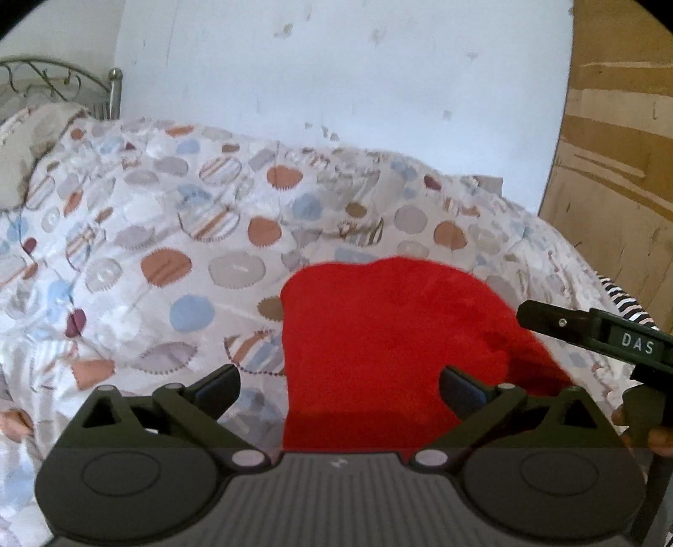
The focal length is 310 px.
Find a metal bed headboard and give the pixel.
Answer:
(55, 80)

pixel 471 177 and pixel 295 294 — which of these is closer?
pixel 295 294

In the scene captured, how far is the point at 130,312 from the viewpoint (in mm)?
279

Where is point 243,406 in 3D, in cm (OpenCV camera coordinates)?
(-7.2, 8.5, 21.4)

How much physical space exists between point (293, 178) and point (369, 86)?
0.986 metres

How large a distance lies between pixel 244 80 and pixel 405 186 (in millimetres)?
1111

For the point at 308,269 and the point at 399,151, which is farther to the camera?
the point at 399,151

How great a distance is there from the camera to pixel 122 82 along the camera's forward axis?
3.537 ft

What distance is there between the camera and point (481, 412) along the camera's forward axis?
3.05 inches

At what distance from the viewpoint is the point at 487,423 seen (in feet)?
0.234

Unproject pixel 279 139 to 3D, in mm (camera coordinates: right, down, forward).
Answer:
(-274, -700, 1287)

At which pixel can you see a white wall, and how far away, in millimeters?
[337, 63], 1093 millimeters

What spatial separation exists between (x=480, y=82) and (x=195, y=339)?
58.90 inches

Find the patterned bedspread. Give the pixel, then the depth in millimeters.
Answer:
(168, 219), 371 millimeters

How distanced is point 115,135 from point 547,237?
3.308 feet

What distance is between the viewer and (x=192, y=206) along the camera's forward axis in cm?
41.0

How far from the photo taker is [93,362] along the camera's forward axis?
0.710 ft

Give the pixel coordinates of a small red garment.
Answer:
[379, 341]

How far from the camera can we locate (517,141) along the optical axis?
118.8 centimetres

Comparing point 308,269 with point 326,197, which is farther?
point 326,197

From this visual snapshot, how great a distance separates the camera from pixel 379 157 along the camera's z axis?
0.629 m
